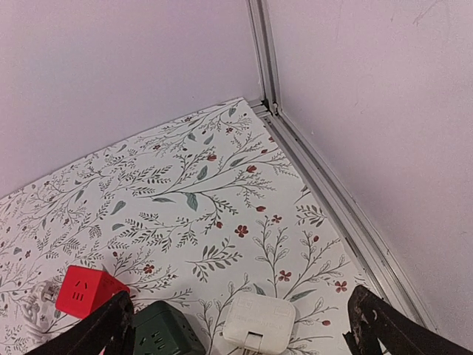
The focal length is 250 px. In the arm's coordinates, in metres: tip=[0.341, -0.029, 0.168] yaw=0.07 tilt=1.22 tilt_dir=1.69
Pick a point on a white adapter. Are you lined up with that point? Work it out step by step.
White adapter: pixel (260, 321)
Going straight down, the gripper lands at: (261, 345)
Gap right in the image ≈ 0.001 m
Gap up in the image ≈ 0.024 m
Image right, in the arm's axes = (cos(yaw), sin(yaw)) = (cos(0.07), sin(0.07)) = (0.998, 0.070)
Image up, in the arm's axes = (-sin(yaw), cos(yaw)) = (-0.070, 0.998)
Move = gap right * image right + gap up * image up = 0.001 * (0.998, 0.070) + 0.024 * (-0.070, 0.998) = (-0.001, 0.024) m
New position = tip + move = (0.341, -0.029) + (-0.001, 0.024) = (0.340, -0.005) m
Distance to move = sqrt((-0.001)^2 + 0.024^2) = 0.024 m
Lined up (within 0.02 m)? 0.024 >= 0.02, so no
